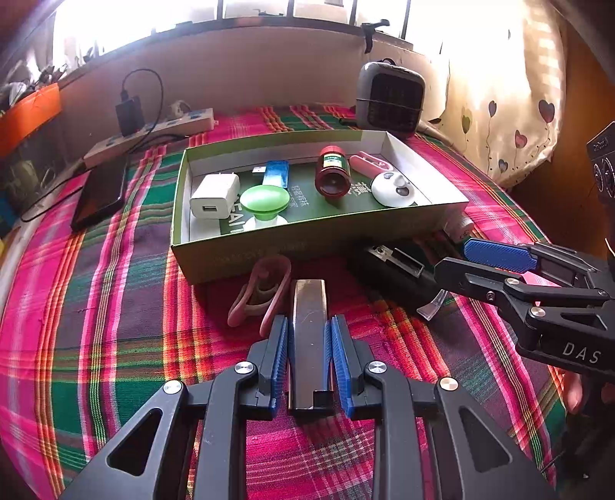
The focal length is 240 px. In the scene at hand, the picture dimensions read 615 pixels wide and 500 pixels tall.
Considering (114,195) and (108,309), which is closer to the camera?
(108,309)

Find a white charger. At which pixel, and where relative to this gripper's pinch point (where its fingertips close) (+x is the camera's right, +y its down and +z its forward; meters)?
(213, 196), offset (-0.071, -0.084, 0.035)

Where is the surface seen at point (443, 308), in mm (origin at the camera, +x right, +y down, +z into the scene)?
(96, 33, 145)

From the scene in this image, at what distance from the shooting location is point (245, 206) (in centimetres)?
14.5

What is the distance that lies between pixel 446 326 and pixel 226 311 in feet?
0.470

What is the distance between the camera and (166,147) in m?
0.283

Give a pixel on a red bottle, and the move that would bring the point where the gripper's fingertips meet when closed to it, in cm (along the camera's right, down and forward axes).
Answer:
(332, 173), offset (2.2, -10.9, 6.0)

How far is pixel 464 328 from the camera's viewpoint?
13.6cm

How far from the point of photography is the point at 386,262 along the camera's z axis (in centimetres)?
14.1

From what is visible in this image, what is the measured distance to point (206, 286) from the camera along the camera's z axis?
0.143m

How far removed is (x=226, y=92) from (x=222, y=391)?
514 millimetres

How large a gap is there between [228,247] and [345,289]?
0.253ft

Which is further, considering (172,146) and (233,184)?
(172,146)

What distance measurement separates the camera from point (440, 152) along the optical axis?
0.355 metres

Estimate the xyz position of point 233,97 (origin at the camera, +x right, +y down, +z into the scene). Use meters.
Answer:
(-0.152, -0.339, 0.387)

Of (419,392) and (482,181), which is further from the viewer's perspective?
(482,181)

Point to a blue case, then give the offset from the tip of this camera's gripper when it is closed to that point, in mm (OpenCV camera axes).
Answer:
[276, 173], offset (-27, -113, 71)

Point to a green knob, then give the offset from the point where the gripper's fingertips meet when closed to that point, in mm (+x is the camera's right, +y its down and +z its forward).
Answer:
(265, 200), offset (-27, -74, 18)

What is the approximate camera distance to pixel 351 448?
0.089 metres

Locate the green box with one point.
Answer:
(307, 247)

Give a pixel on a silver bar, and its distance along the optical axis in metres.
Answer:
[307,319], 0.120 metres

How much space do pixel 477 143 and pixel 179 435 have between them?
696mm

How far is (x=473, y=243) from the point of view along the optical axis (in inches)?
5.69
